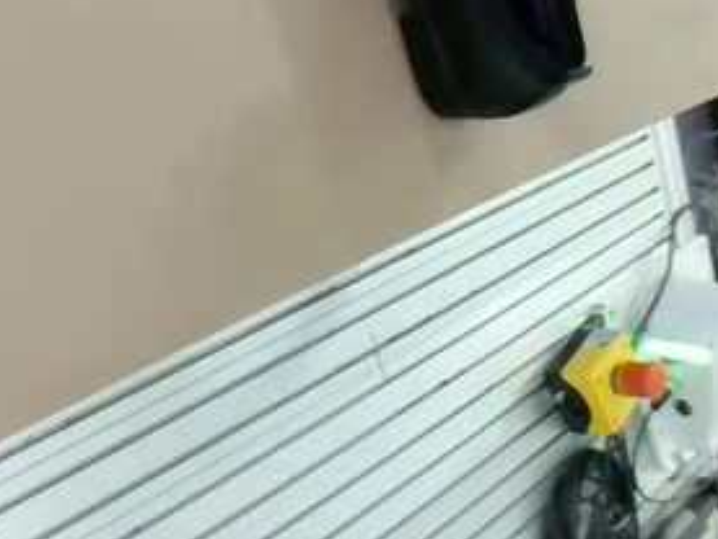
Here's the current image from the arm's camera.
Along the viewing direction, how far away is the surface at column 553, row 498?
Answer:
91.4 centimeters
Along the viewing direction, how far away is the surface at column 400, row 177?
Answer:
58.2 centimeters
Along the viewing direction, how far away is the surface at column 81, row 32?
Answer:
43.9 centimeters
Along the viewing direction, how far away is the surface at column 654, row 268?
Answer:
103.6 centimeters
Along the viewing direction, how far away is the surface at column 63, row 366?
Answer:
43.4 centimeters
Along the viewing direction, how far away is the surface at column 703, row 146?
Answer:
271.3 centimeters
